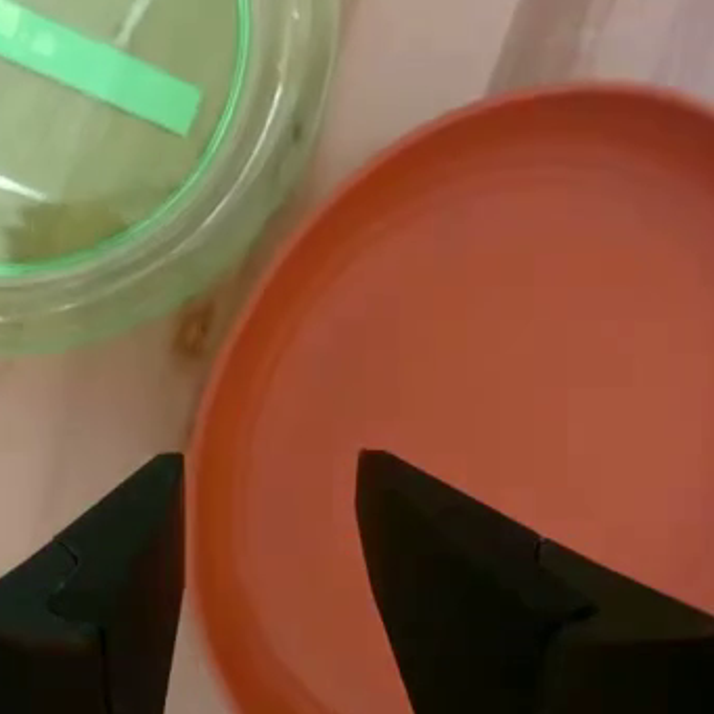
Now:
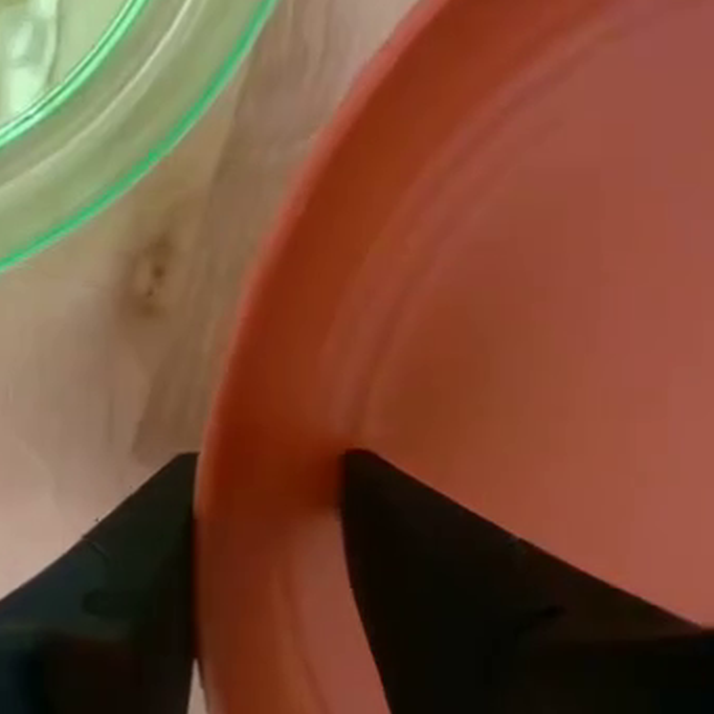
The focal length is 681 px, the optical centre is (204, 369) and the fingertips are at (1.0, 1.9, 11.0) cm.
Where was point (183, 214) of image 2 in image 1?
[221, 294]
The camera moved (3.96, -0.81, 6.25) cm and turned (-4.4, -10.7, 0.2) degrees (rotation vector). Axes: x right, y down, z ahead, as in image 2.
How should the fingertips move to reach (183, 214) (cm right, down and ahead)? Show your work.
Match in image 1: (221, 294)
Lens distortion: small
Without the rotation = (221, 294) rotated by (4.4, 10.7, -0.2) degrees = (351, 238)
Parallax in x = 351 - 183 = 168 px
Pixels from centre = 351 - 204 = 147 px
Depth = (focal length × move right - pixels from centre × move ahead) / parallax = (681 × 3.96 - 147 × 6.25) / 168 = (2696.76 - 918.75) / 168 = 1778.01 / 168 = 10.6 cm
Right of the camera = (x - centre x) × depth / focal length = (183 - 204) × 10.6 / 681 = -0.3 cm
Down from the camera = (y - centre y) × depth / focal length = (214 - 369) × 10.6 / 681 = -2.4 cm
Offset = (right, down, depth) - fingertips = (-0.3, -2.4, 10.6) - (1.0, 1.9, 11.0) = (-1.3, -4.3, -0.4) cm
Is that point where the fingertips would close? no
